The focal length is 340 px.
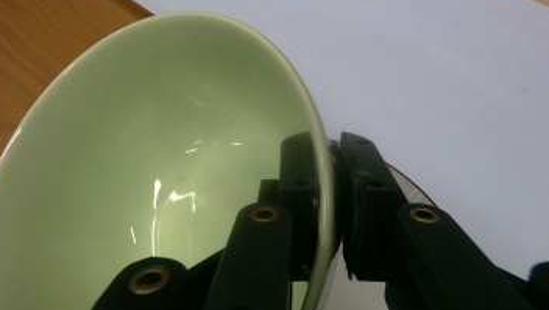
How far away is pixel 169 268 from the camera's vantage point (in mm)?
62

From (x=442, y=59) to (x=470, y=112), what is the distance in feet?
0.166

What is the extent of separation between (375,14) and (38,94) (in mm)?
273

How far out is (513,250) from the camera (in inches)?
7.52

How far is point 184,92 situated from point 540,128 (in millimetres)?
235

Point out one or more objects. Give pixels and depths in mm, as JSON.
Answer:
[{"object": "bowl", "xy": [156, 186], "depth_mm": 180}]

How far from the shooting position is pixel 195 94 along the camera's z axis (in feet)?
0.545

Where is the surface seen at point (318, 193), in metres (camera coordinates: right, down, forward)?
(0.011, 0.009, 0.080)

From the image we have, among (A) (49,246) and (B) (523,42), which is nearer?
(A) (49,246)

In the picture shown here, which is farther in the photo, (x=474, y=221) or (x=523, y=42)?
(x=523, y=42)

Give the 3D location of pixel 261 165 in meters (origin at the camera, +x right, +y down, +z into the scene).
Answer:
(-0.006, 0.005, 0.169)

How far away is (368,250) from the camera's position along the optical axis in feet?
0.247

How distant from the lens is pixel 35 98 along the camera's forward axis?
0.255 metres

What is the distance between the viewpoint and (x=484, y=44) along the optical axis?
26.1 cm

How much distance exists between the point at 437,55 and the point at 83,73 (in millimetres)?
242

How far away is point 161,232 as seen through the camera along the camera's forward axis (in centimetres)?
17.8

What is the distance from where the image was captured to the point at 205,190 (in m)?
0.177

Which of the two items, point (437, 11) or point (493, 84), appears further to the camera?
point (437, 11)
